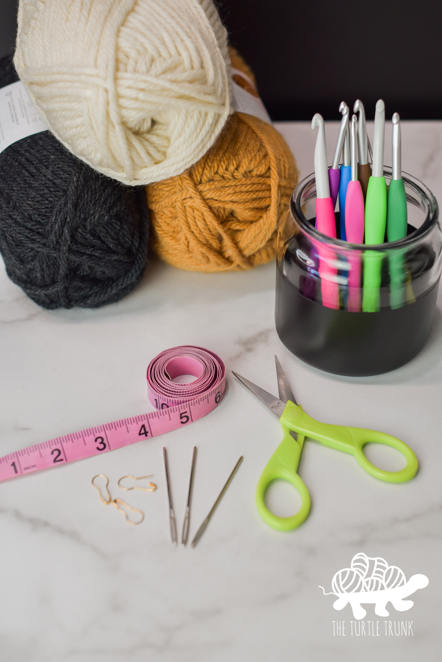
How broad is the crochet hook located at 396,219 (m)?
0.012 m
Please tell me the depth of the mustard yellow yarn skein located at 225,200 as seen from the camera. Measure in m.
0.556 m
